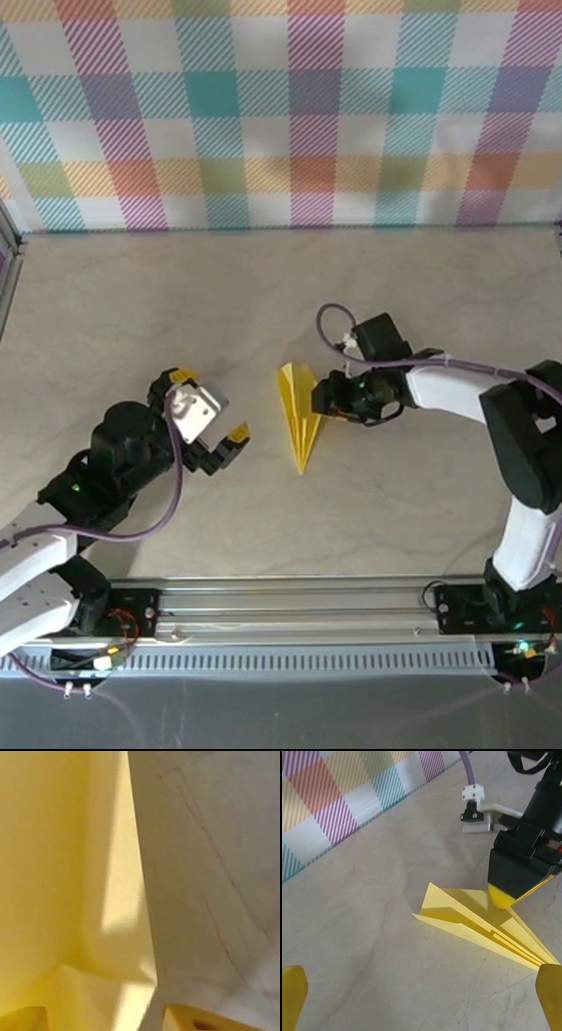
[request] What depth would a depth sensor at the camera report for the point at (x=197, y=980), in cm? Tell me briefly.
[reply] Somewhere near 11.0 centimeters.
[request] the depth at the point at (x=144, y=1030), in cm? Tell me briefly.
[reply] 12.3 centimeters.
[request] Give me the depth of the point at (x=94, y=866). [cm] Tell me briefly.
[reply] Estimated at 11.2 centimeters.
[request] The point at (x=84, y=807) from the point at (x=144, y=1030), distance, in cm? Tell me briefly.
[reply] I get 6.6 centimeters.
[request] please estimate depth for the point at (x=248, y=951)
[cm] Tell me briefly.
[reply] It's about 10.0 centimeters away.
